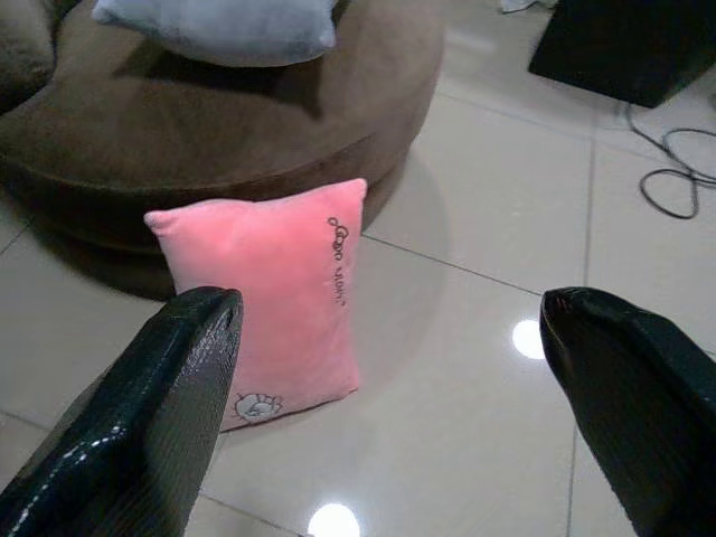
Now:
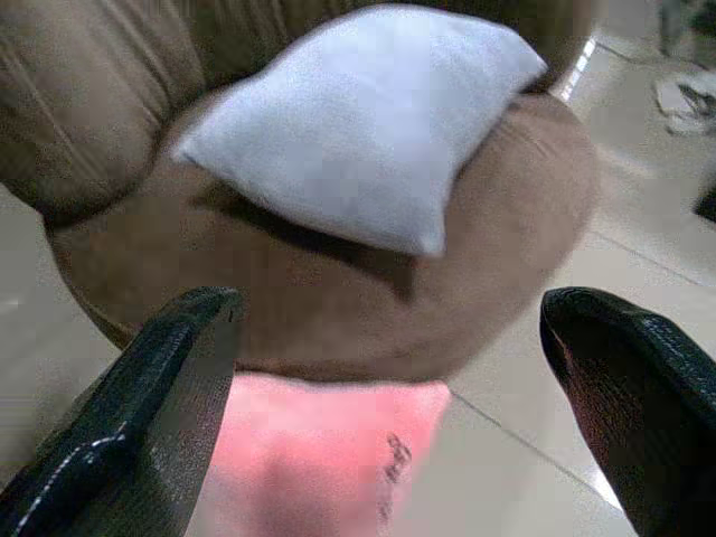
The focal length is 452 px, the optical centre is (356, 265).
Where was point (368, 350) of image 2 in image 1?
[298, 162]
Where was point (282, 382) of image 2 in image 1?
[236, 200]
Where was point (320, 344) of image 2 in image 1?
[259, 161]
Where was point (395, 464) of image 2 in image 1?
[337, 238]
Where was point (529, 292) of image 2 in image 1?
[409, 113]
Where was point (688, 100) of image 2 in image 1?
out of view
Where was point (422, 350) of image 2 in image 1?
[338, 162]
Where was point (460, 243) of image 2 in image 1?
[349, 72]
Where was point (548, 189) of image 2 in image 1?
[407, 30]
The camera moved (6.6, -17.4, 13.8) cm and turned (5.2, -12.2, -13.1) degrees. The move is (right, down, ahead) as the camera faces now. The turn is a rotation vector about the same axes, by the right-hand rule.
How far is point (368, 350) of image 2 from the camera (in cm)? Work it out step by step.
Same point in image 1: (298, 162)
Lens distortion: small
With the camera's turn undone = (298, 162) rotated by (-5.2, 12.2, 13.1) degrees = (414, 205)
Disparity in y = 205 − 350 = -145 px
Pixels from centre = 205 − 265 = -60 px
Depth = (focal length × move down − pixels from centre × move ahead) / disparity = (452 × (-17.4) − (-60) × 13.8) / (-145) = (-7864.8 − (-828)) / (-145) = -7036.8 / (-145) = 48.5 cm
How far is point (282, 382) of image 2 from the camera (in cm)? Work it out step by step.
Same point in image 1: (236, 200)
Lens distortion: small
With the camera's turn undone = (236, 200) rotated by (-5.2, 12.2, 13.1) degrees = (347, 229)
Disparity in y = 229 − 382 = -153 px
Pixels from centre = 229 − 265 = -36 px
Depth = (focal length × move down − pixels from centre × move ahead) / disparity = (452 × (-17.4) − (-36) × 13.8) / (-153) = (-7864.8 − (-496.8)) / (-153) = -7368 / (-153) = 48.2 cm
